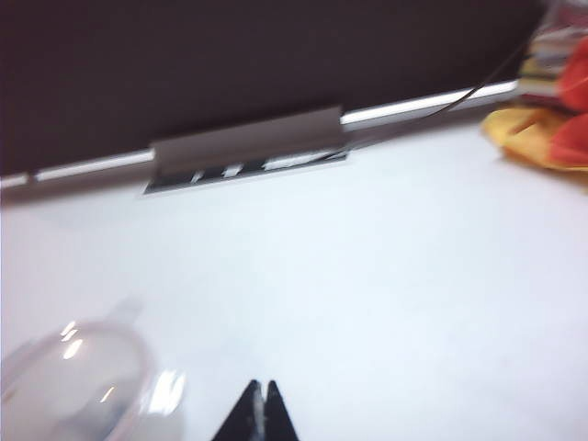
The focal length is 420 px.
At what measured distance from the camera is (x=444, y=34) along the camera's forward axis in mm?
681

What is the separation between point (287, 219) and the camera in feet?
1.94

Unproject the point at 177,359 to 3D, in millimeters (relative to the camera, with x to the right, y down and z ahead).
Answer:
(-126, 145, 434)

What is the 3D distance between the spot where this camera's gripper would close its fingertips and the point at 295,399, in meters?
0.30

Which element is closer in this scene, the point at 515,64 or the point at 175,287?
the point at 175,287

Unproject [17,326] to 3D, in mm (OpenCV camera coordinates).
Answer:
(-360, 137, 535)

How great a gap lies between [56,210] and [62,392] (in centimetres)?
44.3

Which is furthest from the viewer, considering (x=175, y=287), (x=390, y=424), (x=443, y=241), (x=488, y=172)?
(x=488, y=172)

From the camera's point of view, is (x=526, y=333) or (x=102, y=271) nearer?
(x=526, y=333)

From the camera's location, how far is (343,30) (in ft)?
2.22

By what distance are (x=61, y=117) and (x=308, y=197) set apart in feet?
1.71

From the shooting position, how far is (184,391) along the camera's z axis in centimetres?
40.1

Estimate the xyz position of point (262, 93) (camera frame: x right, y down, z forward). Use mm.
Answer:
(-66, -226, 750)

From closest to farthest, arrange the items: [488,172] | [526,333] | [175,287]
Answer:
1. [526,333]
2. [175,287]
3. [488,172]

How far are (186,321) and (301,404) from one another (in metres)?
0.18

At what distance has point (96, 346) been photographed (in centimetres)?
47.4

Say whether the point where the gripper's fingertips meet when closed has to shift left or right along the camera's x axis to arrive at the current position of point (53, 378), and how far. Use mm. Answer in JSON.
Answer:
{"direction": "left", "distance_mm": 256}

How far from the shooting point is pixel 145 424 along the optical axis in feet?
1.26

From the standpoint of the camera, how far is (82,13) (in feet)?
2.18

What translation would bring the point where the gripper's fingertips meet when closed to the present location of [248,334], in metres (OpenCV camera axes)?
(-0.044, 0.084, 0.342)

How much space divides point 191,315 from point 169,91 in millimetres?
449

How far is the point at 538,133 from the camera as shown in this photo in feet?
1.95

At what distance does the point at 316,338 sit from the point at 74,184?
674 millimetres

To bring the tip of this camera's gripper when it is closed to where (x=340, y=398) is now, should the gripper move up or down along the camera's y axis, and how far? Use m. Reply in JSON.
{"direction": "down", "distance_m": 0.116}

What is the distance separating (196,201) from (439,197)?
38.0cm

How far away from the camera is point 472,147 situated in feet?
2.07
